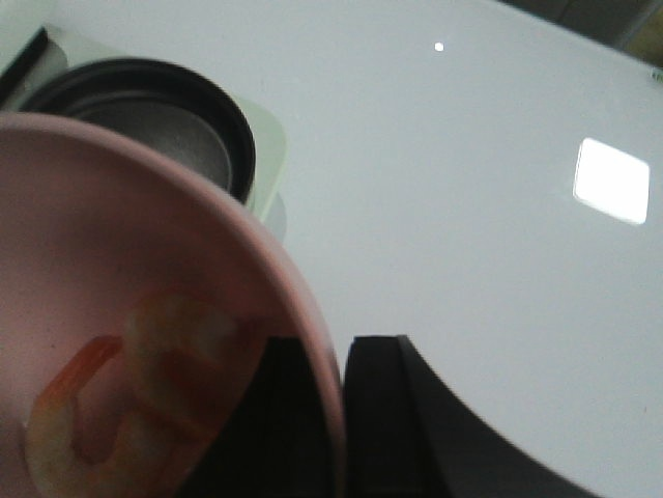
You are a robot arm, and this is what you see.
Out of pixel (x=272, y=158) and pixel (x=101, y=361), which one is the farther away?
pixel (x=272, y=158)
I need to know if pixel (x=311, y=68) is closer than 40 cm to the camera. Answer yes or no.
no
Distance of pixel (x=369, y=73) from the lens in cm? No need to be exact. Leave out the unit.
56
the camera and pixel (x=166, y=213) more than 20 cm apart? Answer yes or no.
no
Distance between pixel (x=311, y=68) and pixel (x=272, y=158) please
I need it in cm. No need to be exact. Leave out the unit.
18
